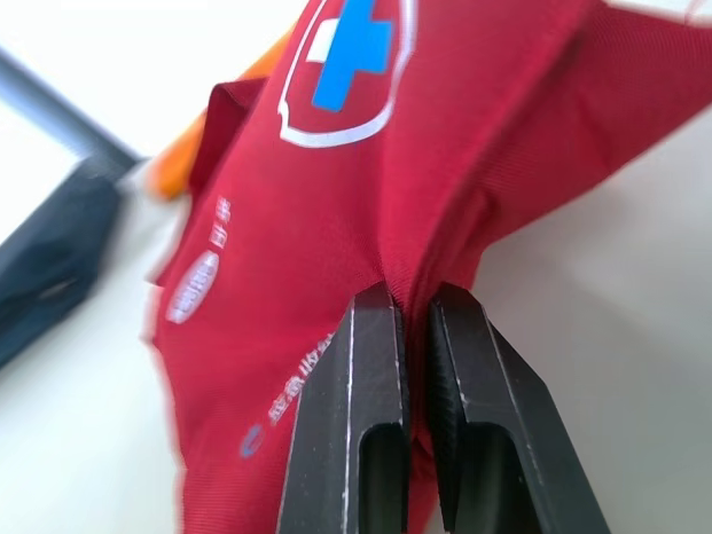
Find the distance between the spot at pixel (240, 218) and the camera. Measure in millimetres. 153 millimetres.
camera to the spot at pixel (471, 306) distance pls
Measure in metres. 0.074 metres.
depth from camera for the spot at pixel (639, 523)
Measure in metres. 0.085 metres.
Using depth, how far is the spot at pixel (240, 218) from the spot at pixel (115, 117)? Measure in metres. 0.604 metres.
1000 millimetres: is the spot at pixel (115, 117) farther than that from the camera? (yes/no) No.
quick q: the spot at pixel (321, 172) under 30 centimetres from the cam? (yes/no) Yes.
